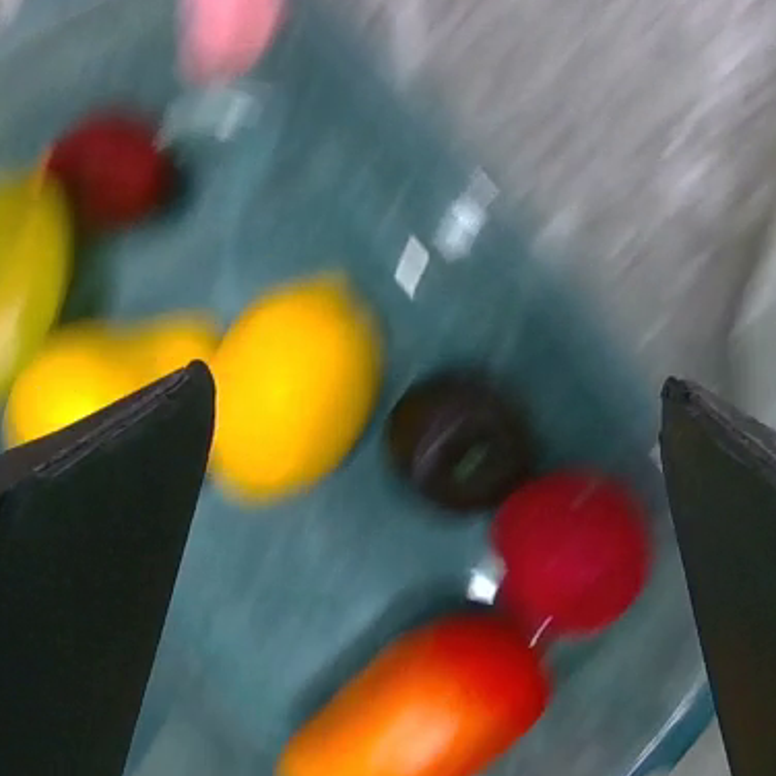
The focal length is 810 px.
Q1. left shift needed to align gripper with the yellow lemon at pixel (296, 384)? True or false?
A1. True.

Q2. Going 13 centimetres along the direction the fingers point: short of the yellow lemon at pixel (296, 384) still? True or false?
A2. False.

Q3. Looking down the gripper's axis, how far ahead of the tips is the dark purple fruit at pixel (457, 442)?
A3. Approx. 7.5 centimetres.

